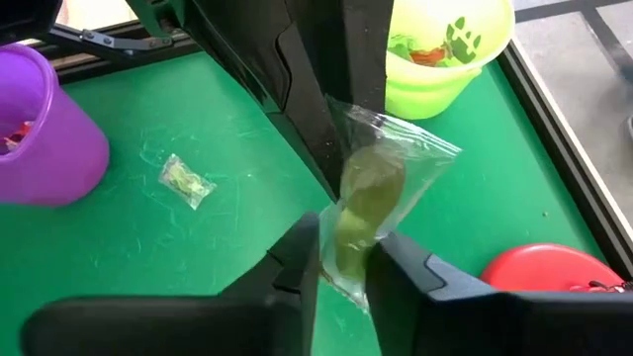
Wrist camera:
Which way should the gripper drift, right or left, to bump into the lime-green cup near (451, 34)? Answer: Right
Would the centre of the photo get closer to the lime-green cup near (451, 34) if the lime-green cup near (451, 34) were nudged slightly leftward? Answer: Yes
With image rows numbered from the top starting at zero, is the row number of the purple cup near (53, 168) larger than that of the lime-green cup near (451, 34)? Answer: Yes
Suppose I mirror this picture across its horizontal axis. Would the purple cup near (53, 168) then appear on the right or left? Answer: Left
